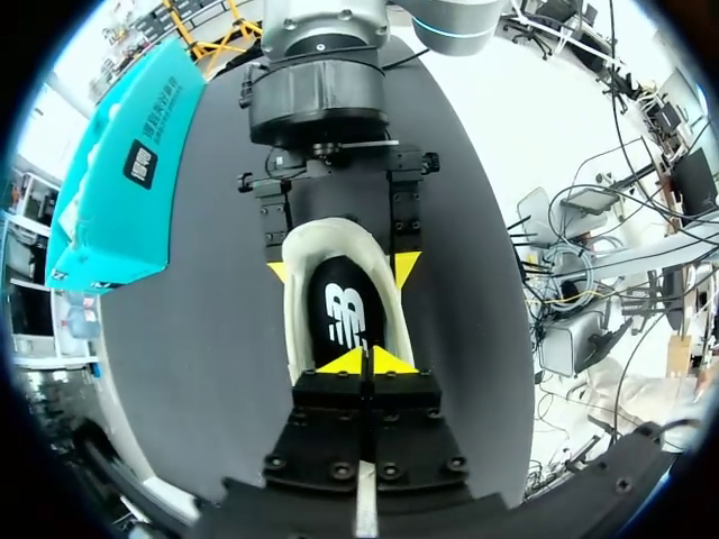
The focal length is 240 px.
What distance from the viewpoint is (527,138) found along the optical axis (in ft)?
3.573

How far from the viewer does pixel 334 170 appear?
14.6 centimetres

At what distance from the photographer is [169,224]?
0.235m

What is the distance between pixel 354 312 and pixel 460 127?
254mm

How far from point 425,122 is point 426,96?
58 millimetres

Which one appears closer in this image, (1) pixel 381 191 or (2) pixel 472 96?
(1) pixel 381 191

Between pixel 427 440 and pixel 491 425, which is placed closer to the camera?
pixel 427 440

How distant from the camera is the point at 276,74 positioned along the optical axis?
7.0 cm

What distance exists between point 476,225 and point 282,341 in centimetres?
22.8

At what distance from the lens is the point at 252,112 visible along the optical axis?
83 mm

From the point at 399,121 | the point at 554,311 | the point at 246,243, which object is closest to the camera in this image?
the point at 246,243

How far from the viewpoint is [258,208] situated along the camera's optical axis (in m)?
0.235

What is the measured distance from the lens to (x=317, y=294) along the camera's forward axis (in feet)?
0.578

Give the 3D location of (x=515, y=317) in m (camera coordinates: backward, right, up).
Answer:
(-0.208, 0.154, -0.058)

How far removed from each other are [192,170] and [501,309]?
0.430m

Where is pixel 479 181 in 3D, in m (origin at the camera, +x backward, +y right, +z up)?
(-0.234, 0.125, 0.090)

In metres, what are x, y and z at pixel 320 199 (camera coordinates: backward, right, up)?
(-0.234, -0.048, 0.064)

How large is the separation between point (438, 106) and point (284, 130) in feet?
0.866

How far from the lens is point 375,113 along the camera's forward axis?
8.5 centimetres

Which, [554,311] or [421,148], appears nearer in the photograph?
[421,148]

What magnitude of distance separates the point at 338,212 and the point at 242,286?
12.7 centimetres

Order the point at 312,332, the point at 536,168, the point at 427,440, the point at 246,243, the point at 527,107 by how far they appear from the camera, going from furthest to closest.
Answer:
the point at 527,107 → the point at 536,168 → the point at 246,243 → the point at 312,332 → the point at 427,440

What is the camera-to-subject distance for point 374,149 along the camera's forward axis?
14.0 cm
